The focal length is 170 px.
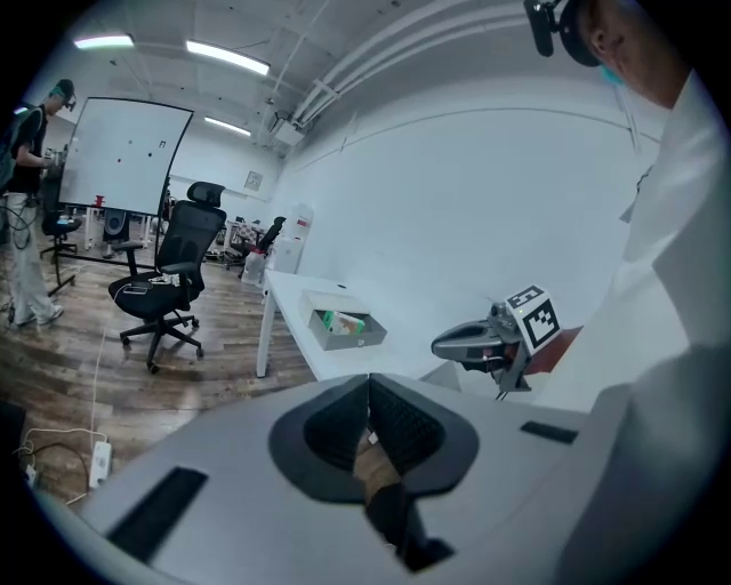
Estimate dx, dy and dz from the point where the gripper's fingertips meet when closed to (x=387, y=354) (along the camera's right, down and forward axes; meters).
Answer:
(0.061, 0.160, 0.442)

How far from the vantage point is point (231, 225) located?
2.576 meters

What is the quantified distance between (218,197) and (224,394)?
4.272ft

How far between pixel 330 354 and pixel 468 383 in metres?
0.616

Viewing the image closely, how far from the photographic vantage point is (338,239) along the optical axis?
4.769 feet

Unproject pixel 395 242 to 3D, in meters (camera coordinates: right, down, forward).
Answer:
(0.174, -0.291, 1.007)

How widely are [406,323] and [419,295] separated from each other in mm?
169

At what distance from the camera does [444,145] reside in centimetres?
80.5

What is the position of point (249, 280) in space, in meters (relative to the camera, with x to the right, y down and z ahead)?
(-1.761, -0.157, 2.290)

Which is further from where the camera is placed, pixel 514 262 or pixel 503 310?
pixel 514 262

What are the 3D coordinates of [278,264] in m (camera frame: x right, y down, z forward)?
(-1.054, -0.315, 1.898)

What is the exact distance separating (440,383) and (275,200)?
16.659 ft

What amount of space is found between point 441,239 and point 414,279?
0.249 metres

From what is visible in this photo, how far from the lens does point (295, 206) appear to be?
1.792 m

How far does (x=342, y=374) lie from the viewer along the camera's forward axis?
1.270ft

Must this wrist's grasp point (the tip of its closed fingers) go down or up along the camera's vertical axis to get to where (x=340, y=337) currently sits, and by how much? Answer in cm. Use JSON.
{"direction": "down", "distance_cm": 7.6}

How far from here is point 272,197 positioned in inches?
178.99

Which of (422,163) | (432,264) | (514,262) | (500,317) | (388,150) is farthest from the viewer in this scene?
(388,150)

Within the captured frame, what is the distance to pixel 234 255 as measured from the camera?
2.703m

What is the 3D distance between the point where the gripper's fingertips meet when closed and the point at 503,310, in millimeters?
237

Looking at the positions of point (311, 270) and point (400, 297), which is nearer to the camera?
point (400, 297)

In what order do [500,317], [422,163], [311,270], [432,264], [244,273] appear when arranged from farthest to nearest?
[244,273]
[311,270]
[422,163]
[432,264]
[500,317]

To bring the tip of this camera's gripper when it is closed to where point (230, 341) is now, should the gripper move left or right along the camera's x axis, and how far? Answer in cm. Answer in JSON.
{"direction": "left", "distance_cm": 114.0}

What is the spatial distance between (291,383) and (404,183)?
1.586m

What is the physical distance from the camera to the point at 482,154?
25.48 inches

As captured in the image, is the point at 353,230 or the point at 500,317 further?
the point at 353,230

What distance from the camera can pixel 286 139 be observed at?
2.757 metres
